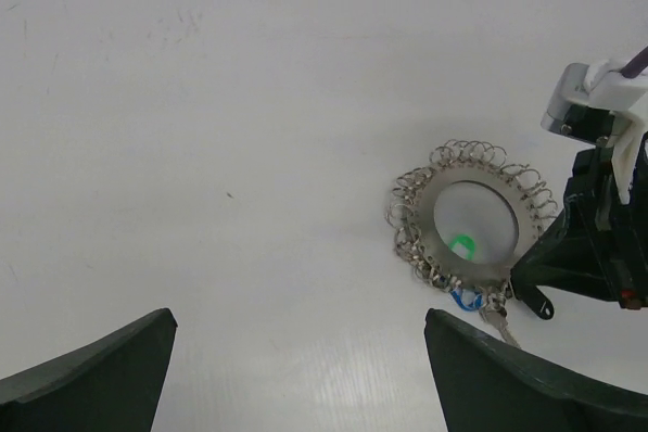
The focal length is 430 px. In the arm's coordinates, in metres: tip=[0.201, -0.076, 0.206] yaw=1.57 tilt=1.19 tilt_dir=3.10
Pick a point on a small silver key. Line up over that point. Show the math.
Small silver key: at (497, 319)
Spot straight below the gripper: (275, 363)
Error right in the image ≈ 0.193 m
Error up in the image ≈ 0.038 m
Image right, in the arm's axes = (cos(yaw), sin(yaw)) = (cos(1.57), sin(1.57)) = (0.001, 1.000)
Image up, in the arm's axes = (-sin(yaw), cos(yaw)) = (-1.000, 0.001)
Move = error right × image right + error up × image up = 0.193 × (0.001, 1.000) + 0.038 × (-1.000, 0.001) = (-0.038, 0.193) m
Goal = tip + move = (0.201, -0.076) + (-0.038, 0.193) = (0.163, 0.117) m
Length of the move = √((-0.038)² + 0.193²) = 0.197 m
Lined up before the move (within 0.02 m)? 0.197 ≥ 0.02, so no
